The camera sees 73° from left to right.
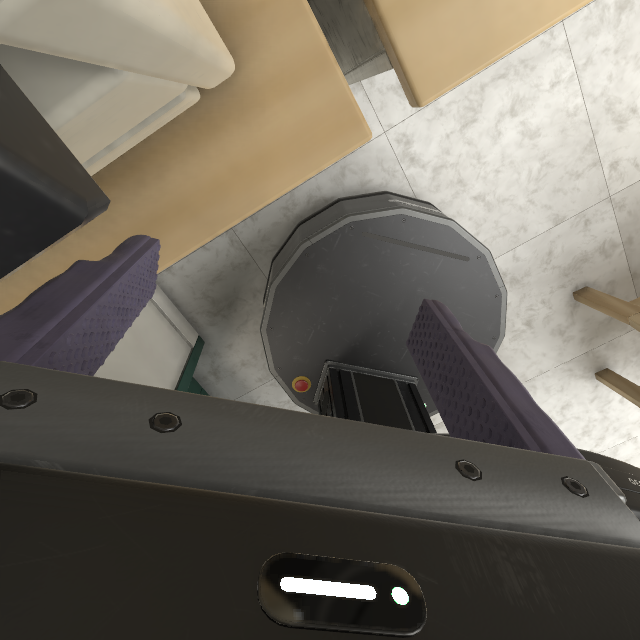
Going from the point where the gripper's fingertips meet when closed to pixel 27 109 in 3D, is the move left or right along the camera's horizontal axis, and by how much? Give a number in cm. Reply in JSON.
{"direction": "left", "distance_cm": 5.0}

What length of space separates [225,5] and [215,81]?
6.1 cm

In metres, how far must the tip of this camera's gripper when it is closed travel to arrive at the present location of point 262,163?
0.207

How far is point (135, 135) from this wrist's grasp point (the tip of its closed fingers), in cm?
18.0

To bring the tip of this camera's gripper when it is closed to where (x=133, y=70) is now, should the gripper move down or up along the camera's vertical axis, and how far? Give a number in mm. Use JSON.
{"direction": "up", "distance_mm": 82}

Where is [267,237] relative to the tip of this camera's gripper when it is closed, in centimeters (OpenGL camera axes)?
(-12.9, 21.1, -98.4)

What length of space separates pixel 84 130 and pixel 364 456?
0.653 ft

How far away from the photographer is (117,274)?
0.133 meters

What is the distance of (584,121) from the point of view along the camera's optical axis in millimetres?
1089

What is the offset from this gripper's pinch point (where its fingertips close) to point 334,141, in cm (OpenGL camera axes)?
(2.3, 13.3, -16.3)

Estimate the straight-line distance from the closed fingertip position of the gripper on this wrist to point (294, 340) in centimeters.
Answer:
84.6

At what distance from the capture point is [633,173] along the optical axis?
3.783ft

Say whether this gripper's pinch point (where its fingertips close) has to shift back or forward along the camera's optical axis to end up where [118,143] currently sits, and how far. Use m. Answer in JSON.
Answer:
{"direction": "forward", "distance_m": 0.091}

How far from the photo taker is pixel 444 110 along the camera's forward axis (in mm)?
1058

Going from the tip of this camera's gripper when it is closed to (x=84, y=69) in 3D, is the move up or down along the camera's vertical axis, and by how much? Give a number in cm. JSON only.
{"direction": "up", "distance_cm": 7.9}

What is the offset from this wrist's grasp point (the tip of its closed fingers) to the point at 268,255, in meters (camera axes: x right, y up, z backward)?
(-0.129, 0.166, -1.006)

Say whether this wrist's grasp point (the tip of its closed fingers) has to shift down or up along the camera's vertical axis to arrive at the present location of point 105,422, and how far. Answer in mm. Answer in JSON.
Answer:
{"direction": "down", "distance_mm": 25}

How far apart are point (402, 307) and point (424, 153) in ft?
1.341

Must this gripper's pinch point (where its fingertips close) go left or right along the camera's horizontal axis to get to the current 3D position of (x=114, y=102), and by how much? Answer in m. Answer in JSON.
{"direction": "left", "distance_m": 0.074}

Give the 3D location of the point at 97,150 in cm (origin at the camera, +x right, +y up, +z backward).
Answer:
(-13.3, 10.1, -26.0)
